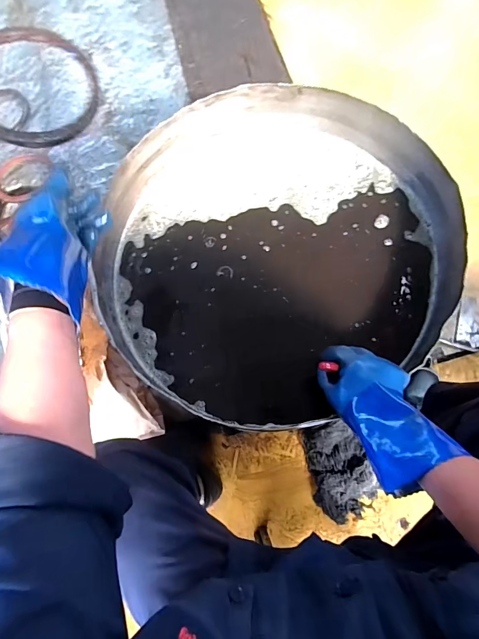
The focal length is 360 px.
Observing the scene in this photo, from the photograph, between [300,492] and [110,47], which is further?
[110,47]

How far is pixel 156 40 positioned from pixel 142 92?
0.16 metres

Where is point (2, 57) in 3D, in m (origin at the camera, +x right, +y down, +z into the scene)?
(-0.696, -0.748, 1.093)

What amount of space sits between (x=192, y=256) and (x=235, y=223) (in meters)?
0.10

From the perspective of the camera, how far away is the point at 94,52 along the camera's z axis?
3.551ft

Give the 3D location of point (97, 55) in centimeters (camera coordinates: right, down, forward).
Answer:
(-40.7, -73.0, 108.3)

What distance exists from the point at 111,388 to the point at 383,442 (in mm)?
452

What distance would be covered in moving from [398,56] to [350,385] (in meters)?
1.01

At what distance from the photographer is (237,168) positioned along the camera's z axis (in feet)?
2.23

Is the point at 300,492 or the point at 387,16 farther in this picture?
the point at 387,16

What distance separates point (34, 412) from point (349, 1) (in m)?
1.37

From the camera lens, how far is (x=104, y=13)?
1125 millimetres

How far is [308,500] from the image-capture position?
0.79 m

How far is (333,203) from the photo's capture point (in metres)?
0.67

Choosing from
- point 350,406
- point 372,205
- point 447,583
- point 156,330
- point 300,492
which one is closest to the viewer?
point 447,583

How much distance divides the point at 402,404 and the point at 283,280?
0.940ft

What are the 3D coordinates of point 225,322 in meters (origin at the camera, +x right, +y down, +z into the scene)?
(-0.026, 0.012, 0.613)

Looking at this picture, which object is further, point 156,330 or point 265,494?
point 265,494

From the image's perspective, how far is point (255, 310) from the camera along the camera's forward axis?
622 mm

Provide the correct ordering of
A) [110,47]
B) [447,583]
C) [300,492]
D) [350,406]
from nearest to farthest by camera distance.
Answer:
[447,583], [350,406], [300,492], [110,47]

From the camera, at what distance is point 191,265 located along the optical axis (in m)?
0.64

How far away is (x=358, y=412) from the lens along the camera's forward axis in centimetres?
45.3

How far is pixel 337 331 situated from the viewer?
0.61 m
